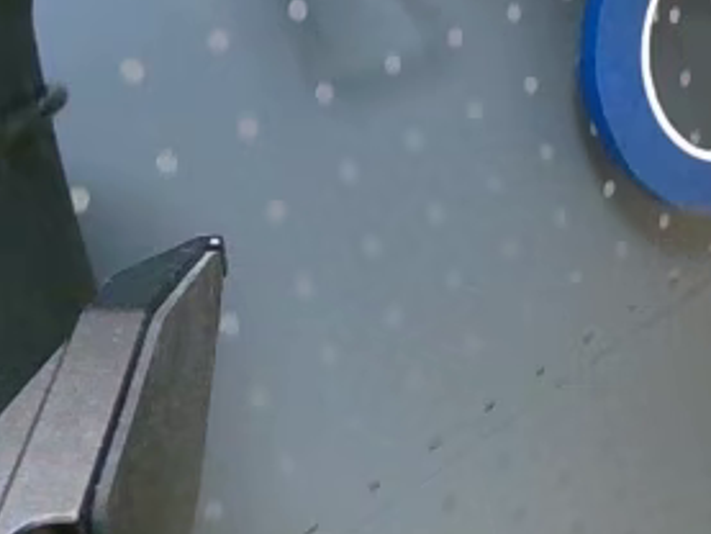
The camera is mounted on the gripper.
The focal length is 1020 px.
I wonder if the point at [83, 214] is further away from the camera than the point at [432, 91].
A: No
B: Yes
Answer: A
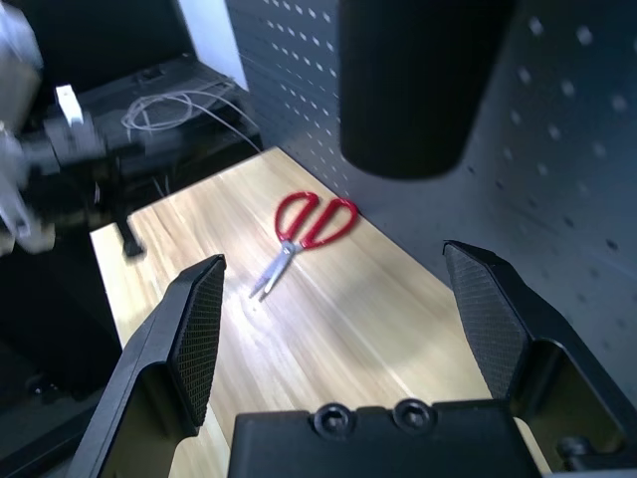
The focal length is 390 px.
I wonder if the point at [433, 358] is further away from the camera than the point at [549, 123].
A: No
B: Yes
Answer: B
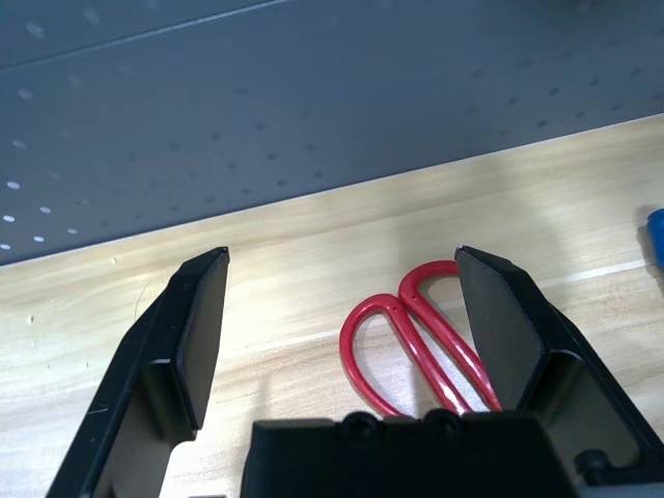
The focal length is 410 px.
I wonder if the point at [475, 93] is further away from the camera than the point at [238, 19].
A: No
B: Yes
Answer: B
